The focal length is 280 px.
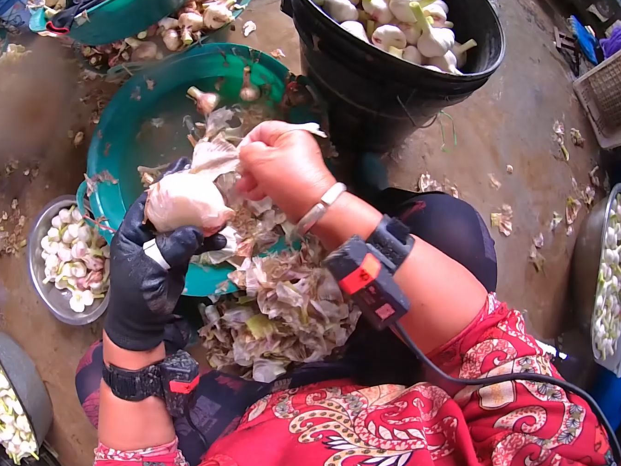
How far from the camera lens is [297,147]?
23.2 centimetres

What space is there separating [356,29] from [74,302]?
929mm

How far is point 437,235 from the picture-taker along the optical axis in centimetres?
26.6

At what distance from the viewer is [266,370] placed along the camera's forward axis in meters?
0.62

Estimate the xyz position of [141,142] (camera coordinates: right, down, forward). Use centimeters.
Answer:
(-41.6, -23.0, 59.0)

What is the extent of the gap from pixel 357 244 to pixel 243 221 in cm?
43.0

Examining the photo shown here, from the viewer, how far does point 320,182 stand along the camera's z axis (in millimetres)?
231

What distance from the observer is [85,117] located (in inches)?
25.20

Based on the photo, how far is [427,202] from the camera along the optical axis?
1.027ft

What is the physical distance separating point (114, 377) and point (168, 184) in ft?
0.61

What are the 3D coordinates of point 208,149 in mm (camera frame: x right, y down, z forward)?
(-95, -80, 247)

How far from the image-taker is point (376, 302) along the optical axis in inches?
7.60

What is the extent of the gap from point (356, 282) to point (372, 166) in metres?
0.51

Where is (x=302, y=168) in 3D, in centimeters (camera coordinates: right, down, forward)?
(-0.6, -5.2, 22.6)

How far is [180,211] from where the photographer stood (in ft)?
0.64

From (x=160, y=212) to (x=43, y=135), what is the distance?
97.7cm

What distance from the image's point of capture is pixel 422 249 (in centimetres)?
22.9
